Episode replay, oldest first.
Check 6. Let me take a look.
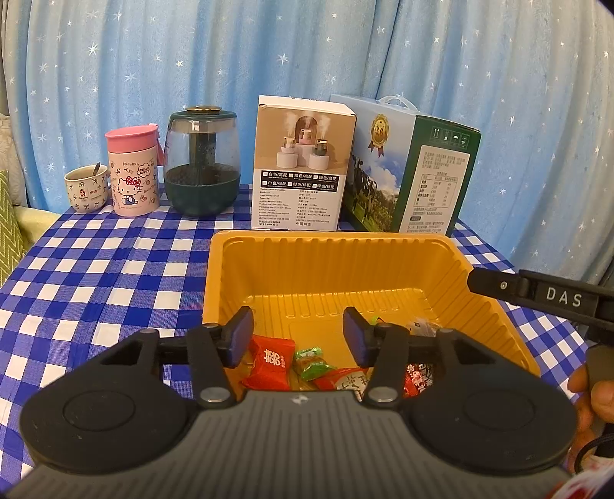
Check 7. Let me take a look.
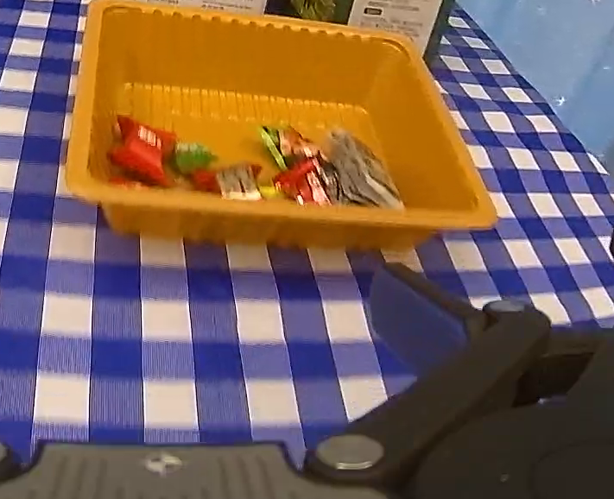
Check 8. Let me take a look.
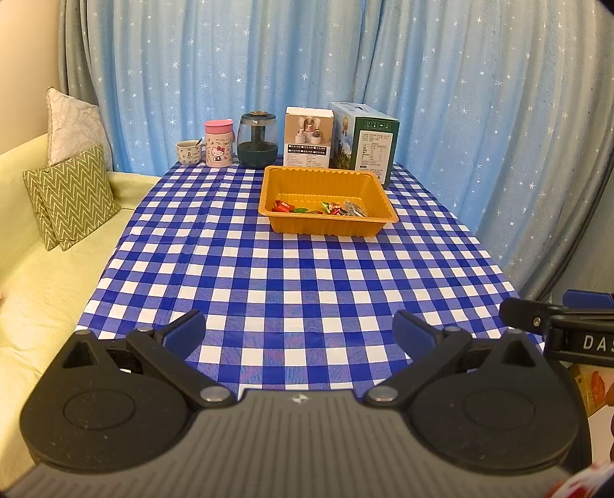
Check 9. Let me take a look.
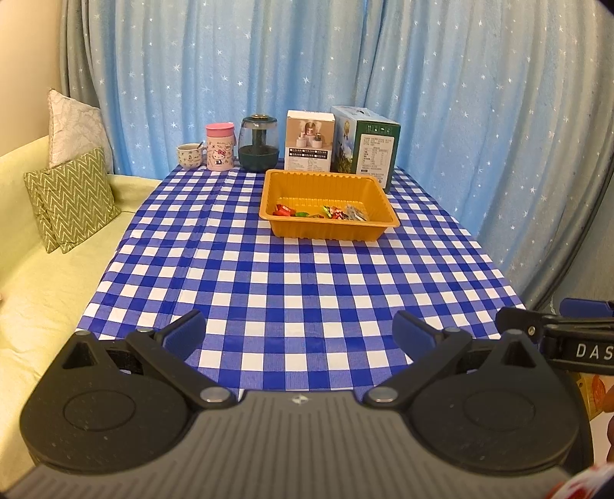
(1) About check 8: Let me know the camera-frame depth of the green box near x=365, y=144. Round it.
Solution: Looks like 70 cm.
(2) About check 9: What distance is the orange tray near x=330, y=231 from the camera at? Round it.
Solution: Roughly 56 cm.
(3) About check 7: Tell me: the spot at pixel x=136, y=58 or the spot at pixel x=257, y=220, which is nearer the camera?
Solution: The spot at pixel x=257, y=220, by the look of it.
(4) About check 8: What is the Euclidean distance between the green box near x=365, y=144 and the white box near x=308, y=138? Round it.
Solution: Looks like 16 cm.
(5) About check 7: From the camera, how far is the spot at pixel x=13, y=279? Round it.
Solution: Around 35 cm.
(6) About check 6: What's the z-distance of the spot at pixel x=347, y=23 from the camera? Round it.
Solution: It's 43 cm away.
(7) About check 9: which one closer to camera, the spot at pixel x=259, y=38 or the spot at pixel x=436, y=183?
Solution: The spot at pixel x=259, y=38 is the nearer one.
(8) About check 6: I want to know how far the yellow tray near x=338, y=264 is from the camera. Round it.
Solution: About 30 cm from the camera.
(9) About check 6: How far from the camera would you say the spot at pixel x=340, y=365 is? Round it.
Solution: 24 cm, roughly.
